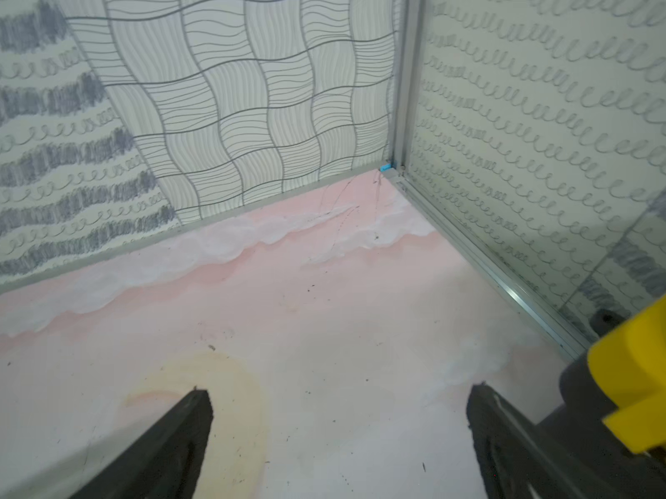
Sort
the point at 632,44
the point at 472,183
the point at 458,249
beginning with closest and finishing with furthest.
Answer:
1. the point at 632,44
2. the point at 458,249
3. the point at 472,183

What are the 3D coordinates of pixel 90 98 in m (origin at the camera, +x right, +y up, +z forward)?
(-0.268, 0.156, 0.309)

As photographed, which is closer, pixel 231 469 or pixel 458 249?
pixel 231 469

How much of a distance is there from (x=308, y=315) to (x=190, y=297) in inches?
5.79

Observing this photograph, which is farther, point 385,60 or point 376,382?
point 385,60

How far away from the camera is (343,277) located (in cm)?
34.5

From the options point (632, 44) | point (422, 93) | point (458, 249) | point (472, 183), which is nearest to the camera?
point (632, 44)

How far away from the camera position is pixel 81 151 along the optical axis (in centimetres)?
33.5

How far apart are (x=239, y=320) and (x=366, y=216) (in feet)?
0.716

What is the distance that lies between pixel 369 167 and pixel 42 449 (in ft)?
1.703

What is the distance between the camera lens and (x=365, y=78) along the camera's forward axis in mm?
425

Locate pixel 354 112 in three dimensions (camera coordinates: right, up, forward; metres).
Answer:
(0.036, 0.210, 0.454)

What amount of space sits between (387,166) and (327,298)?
0.302 meters

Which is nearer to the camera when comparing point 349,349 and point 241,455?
point 241,455

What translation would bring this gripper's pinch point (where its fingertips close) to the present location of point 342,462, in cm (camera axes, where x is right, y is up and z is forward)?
(0.6, -11.0, 13.1)

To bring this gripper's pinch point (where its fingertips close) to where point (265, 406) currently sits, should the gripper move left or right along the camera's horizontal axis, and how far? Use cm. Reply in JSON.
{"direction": "left", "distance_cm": 6.3}

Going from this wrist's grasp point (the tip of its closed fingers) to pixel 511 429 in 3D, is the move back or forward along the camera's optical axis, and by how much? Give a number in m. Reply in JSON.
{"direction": "back", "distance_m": 0.021}

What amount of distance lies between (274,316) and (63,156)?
12.07 inches

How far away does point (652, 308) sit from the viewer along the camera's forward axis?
0.410ft

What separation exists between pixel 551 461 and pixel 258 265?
33.6 centimetres

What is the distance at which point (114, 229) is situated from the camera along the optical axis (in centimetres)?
40.9

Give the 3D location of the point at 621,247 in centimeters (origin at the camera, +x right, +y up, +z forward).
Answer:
(27.3, 0.2, 26.0)

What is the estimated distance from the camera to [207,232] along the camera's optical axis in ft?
1.359

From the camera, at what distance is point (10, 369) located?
0.296 m

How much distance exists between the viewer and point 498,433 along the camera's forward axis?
7.8 centimetres

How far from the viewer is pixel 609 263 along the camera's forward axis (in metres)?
0.275

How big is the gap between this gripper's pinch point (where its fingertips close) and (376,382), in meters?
0.186
